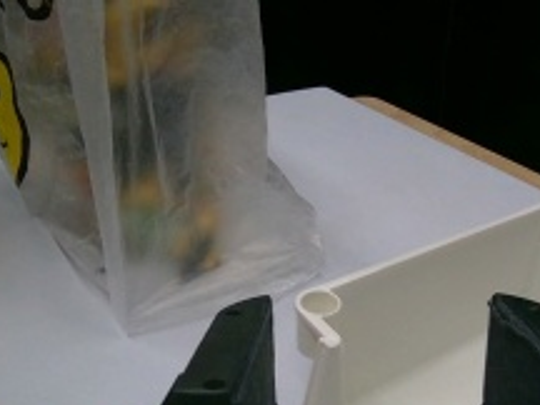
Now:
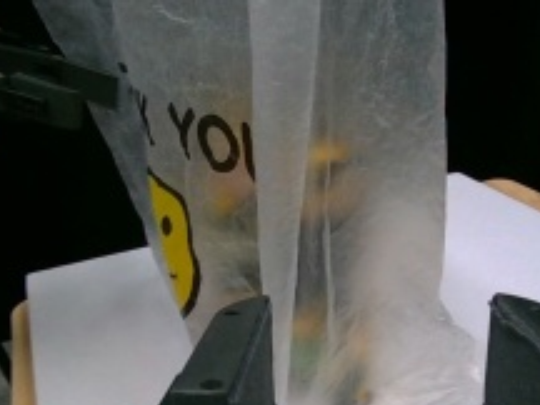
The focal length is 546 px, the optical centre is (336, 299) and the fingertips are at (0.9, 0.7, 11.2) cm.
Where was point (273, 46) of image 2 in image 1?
out of view
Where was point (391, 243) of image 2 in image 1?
[214, 98]
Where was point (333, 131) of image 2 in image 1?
out of view
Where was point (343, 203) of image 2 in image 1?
[160, 50]
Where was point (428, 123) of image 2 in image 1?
out of view
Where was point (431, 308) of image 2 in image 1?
[259, 164]
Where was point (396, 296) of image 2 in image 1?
[227, 154]
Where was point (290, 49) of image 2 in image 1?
out of view
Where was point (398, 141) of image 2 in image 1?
out of view
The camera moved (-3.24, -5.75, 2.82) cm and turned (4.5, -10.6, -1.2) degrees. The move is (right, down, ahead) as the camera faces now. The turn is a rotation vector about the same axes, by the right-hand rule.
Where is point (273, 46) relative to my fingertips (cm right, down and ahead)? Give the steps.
Match in image 1: out of view, so can't triangulate
Depth: about 19.6 cm
Right of the camera = (x - centre x) * depth / focal length = (273 - 336) * 19.6 / 546 = -2.3 cm
Down from the camera = (y - centre y) * depth / focal length = (46 - 299) * 19.6 / 546 = -9.1 cm
Offset = (right, down, depth) - fingertips = (-2.3, -9.1, 19.6) - (0.9, 0.7, 11.2) = (-3.2, -9.8, 8.4) cm
Between the fingers? no
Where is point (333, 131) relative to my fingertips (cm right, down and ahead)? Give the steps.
Match in image 1: out of view, so can't triangulate
Depth: about 23.1 cm
Right of the camera = (x - centre x) * depth / focal length = (333 - 336) * 23.1 / 546 = -0.1 cm
Down from the camera = (y - centre y) * depth / focal length = (131 - 299) * 23.1 / 546 = -7.1 cm
Offset = (right, down, depth) - fingertips = (-0.1, -7.1, 23.1) - (0.9, 0.7, 11.2) = (-1.0, -7.8, 11.9) cm
Between the fingers? no
